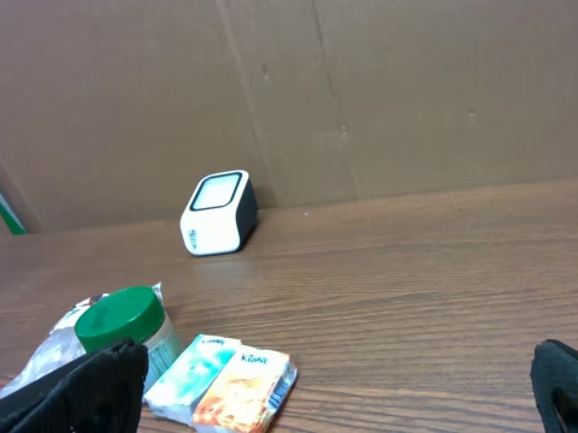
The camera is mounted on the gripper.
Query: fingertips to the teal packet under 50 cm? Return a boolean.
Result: True
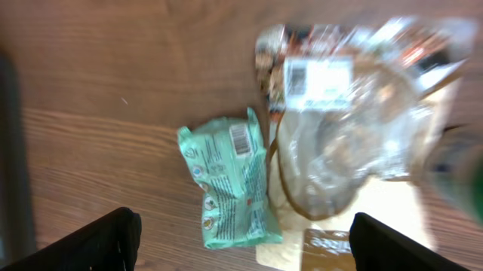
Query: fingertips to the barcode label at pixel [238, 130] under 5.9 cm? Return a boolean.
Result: False
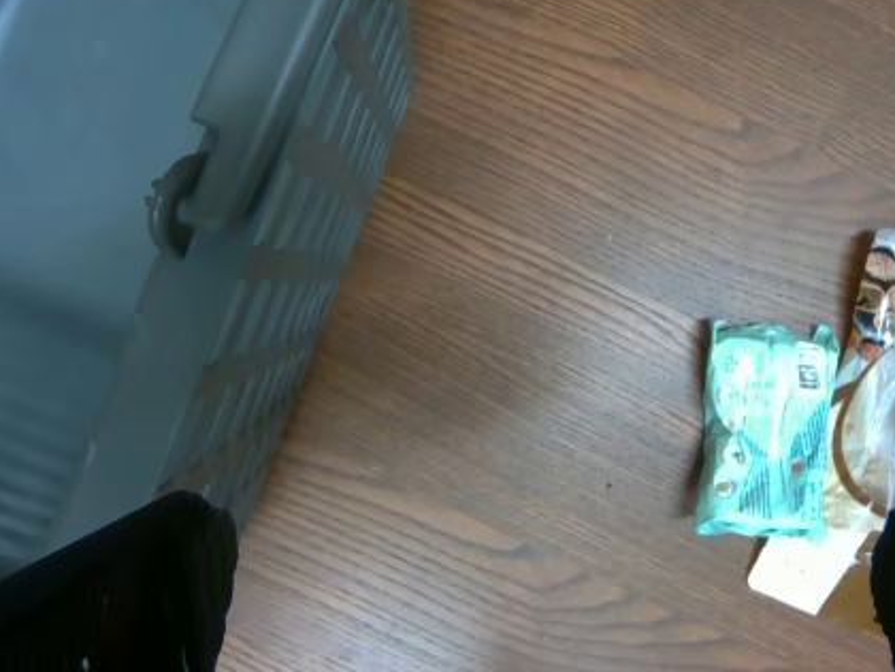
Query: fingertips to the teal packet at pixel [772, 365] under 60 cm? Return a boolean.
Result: True
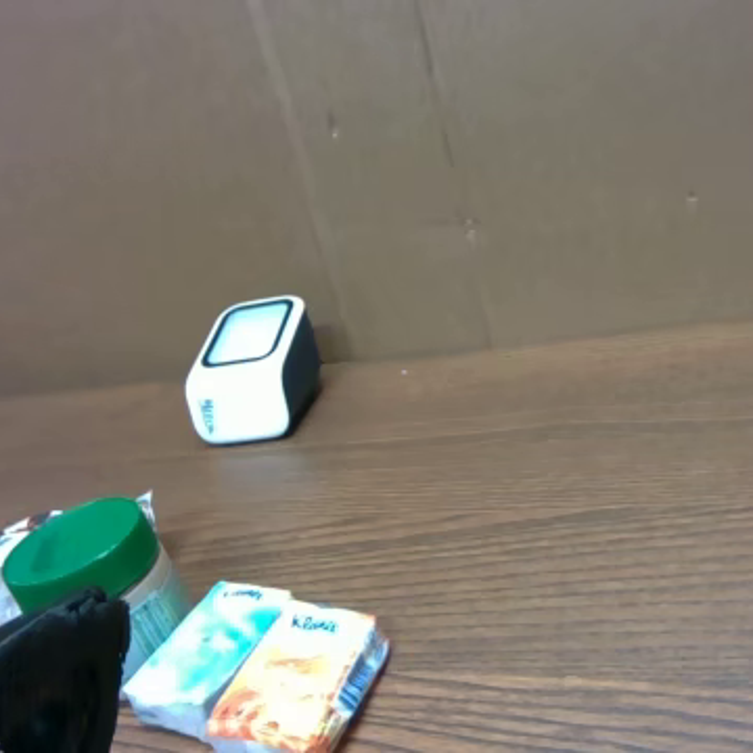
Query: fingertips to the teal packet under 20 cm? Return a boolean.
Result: False
